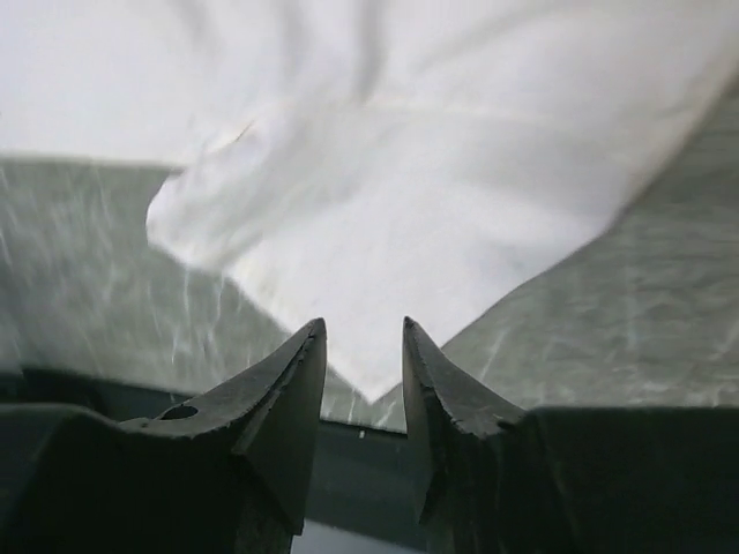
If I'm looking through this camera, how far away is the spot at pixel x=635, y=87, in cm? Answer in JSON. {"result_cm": 17.0}
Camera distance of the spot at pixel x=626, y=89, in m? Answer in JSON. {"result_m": 0.171}
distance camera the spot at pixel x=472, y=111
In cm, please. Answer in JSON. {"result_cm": 19.6}
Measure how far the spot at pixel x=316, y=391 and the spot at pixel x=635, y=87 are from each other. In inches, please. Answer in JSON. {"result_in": 6.3}
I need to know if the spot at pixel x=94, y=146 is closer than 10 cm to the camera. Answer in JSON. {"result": false}
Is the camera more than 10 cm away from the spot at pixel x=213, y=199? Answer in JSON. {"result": true}
